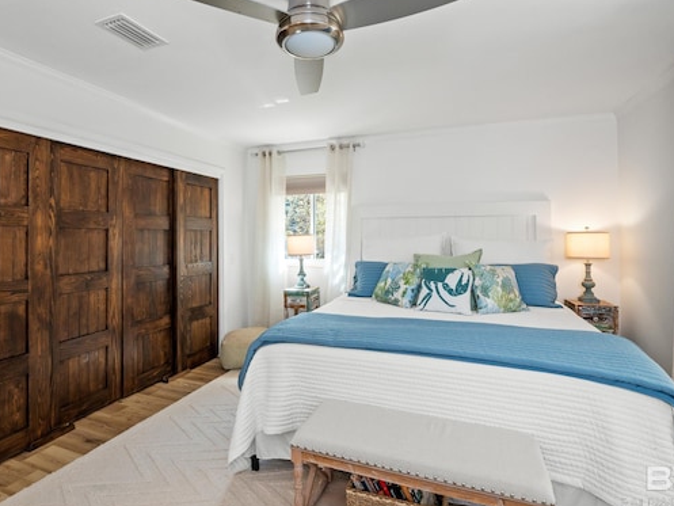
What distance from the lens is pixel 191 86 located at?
2.74 m

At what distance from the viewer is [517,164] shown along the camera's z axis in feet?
12.5

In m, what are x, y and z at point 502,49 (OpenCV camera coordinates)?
(1.00, -1.23, 2.32)

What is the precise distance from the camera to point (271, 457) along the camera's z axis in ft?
6.91

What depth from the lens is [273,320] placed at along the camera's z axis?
4508mm

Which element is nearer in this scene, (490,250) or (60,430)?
(60,430)

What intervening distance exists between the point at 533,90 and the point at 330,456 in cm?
297

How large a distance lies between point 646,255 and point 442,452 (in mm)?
2691

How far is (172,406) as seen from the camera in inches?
115

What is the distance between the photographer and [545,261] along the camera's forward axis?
134 inches

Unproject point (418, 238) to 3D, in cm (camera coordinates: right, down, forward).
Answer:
(77, -14, 366)

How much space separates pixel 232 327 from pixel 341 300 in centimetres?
177

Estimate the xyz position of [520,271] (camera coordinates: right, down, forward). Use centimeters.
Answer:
(150, 16, 318)

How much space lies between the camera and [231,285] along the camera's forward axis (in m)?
4.43

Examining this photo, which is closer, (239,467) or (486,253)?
(239,467)

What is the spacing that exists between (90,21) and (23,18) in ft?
1.06

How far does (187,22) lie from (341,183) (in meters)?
2.49

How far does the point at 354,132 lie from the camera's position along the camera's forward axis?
4069mm

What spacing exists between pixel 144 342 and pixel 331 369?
2.17 meters

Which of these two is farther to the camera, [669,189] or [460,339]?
[669,189]

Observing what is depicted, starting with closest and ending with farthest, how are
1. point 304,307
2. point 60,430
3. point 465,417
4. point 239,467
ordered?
point 465,417 → point 239,467 → point 60,430 → point 304,307

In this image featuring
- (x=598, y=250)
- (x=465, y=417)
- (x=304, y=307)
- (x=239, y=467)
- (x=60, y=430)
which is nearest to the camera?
(x=465, y=417)

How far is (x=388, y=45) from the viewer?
223cm
